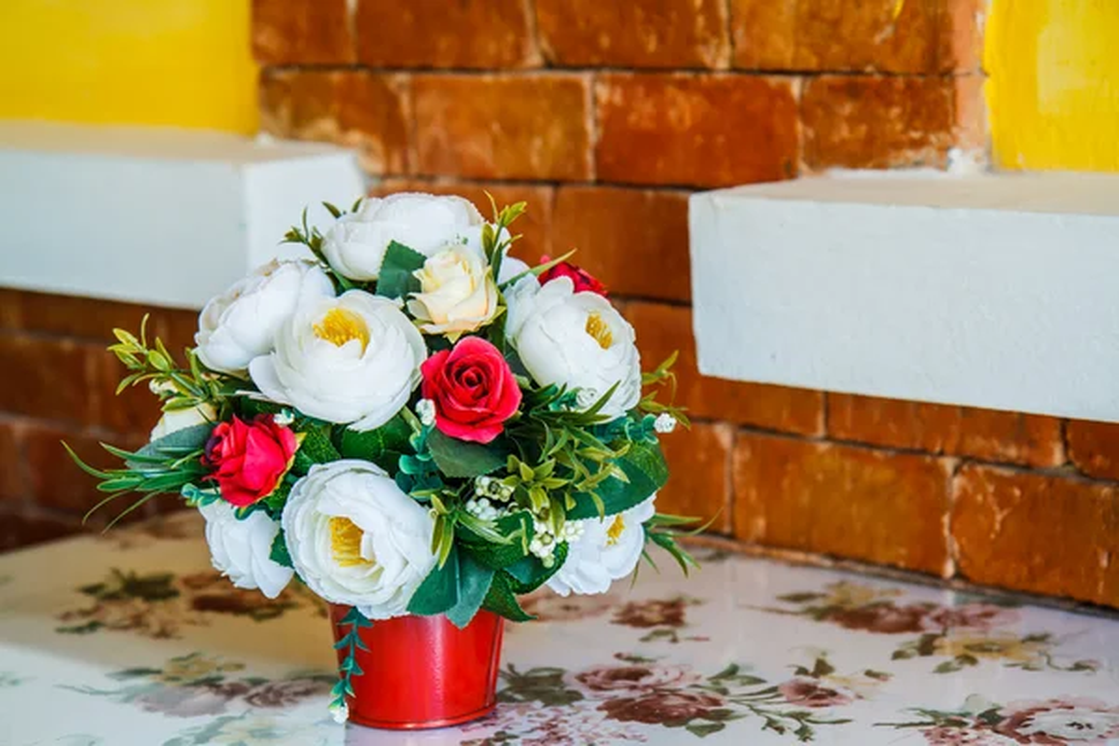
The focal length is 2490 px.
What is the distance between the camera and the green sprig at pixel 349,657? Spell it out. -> four feet
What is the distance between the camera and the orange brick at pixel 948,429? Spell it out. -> five feet
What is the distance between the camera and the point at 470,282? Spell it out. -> four feet
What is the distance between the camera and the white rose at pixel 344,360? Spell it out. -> four feet
